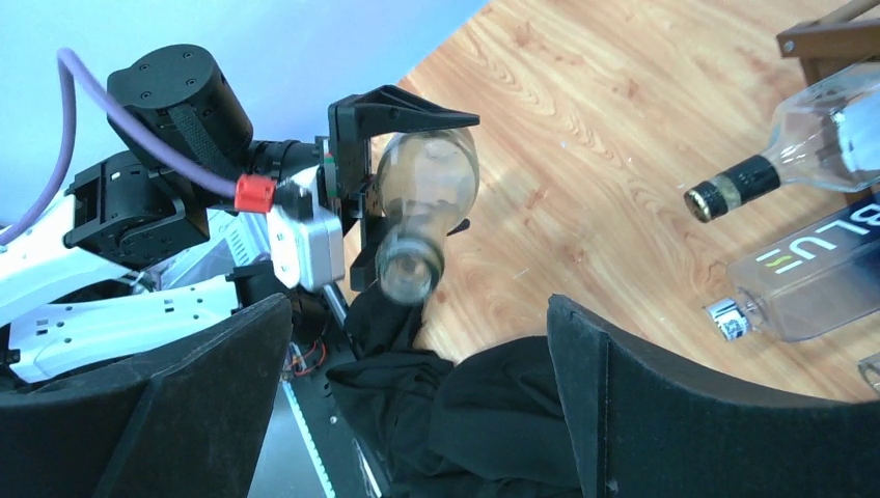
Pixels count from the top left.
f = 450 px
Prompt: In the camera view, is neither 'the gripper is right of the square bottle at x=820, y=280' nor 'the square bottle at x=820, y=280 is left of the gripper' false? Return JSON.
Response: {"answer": "no"}

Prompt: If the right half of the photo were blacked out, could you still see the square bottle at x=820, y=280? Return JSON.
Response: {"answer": "no"}

